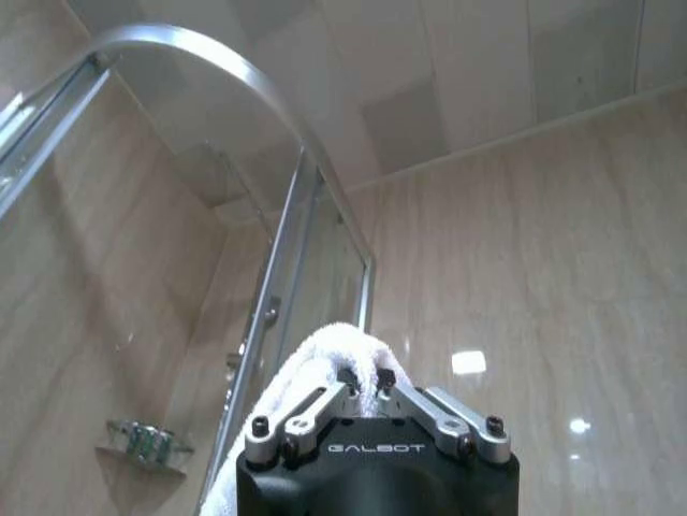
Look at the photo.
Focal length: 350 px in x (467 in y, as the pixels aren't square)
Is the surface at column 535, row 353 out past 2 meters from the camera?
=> No.
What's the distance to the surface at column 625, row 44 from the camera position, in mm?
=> ~1115 millimeters.
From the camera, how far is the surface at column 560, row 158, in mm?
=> ~1223 millimeters.
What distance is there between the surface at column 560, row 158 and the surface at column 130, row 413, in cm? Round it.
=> ~171 centimeters.
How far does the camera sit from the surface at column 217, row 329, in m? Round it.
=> ~1.56 meters.
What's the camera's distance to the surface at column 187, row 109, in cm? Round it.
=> ~147 centimeters.
